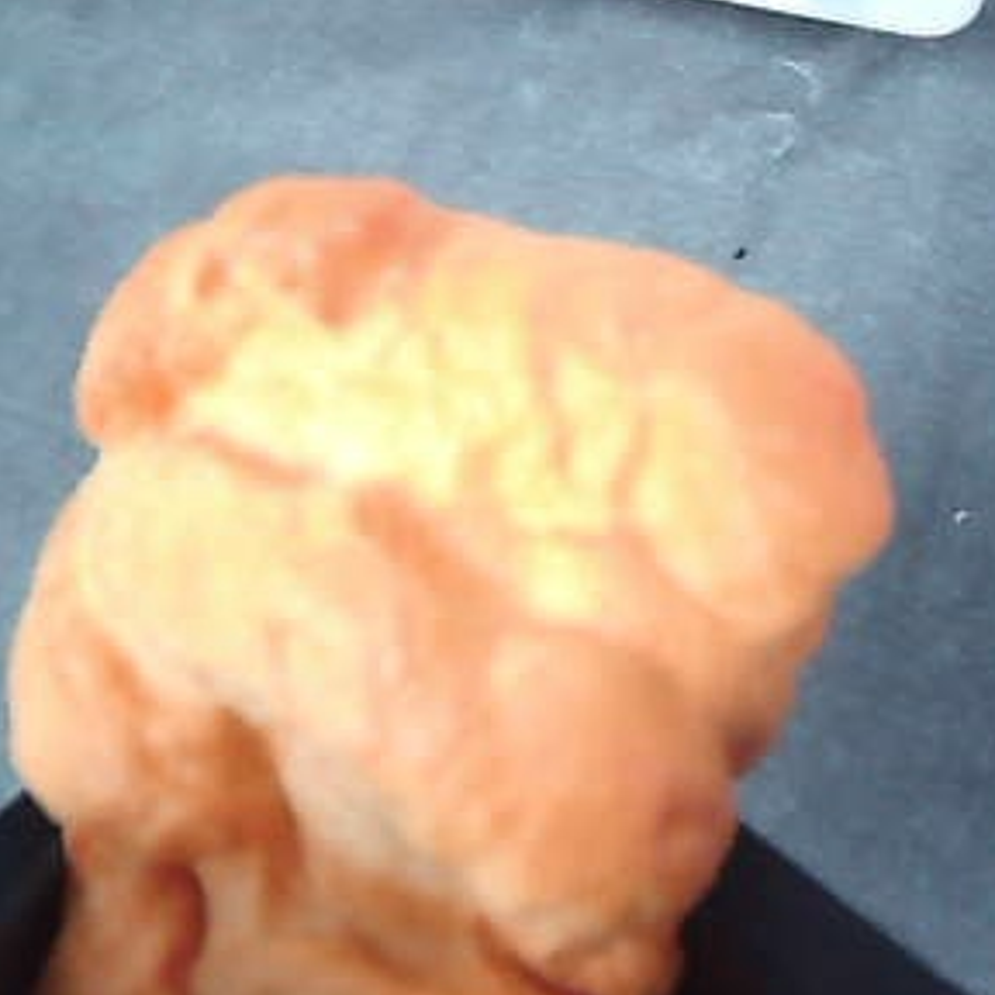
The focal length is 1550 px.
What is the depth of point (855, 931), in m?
0.089
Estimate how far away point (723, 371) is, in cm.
9.4
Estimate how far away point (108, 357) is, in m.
0.105
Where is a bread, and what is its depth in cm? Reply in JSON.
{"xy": [426, 665], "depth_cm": 8.4}
